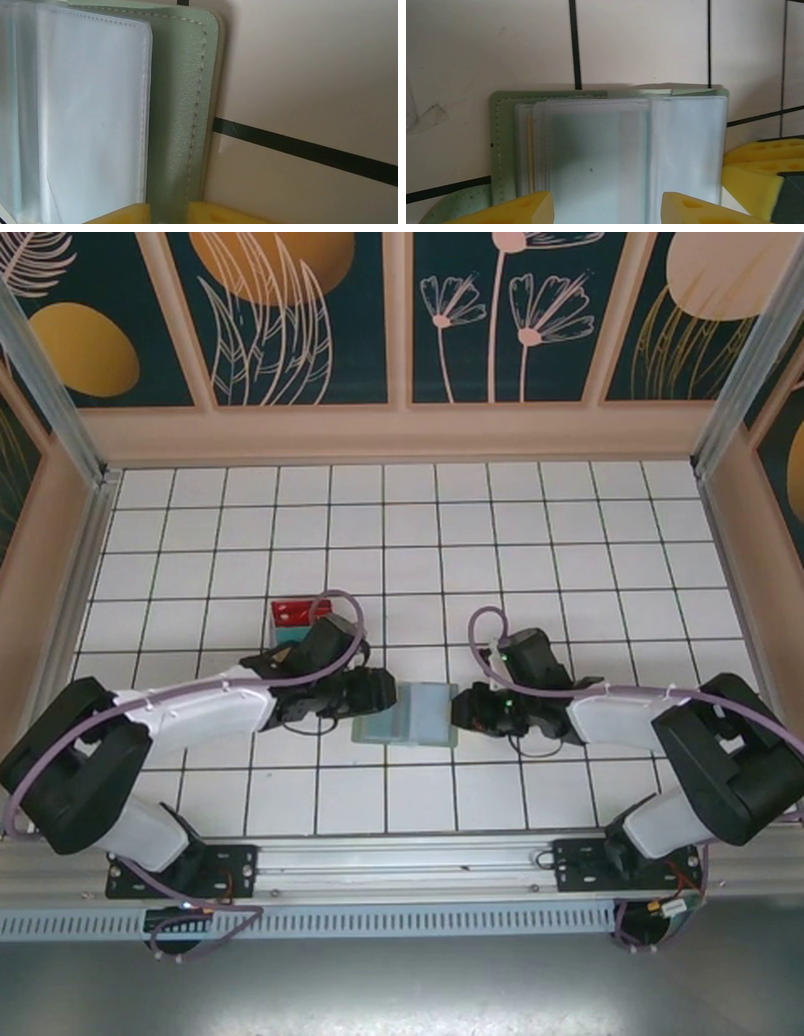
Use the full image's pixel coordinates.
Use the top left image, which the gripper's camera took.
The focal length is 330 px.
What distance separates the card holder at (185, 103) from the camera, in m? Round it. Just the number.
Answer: 0.08
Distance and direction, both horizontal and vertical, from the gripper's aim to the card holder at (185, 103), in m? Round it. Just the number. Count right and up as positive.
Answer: [0.00, 0.03]
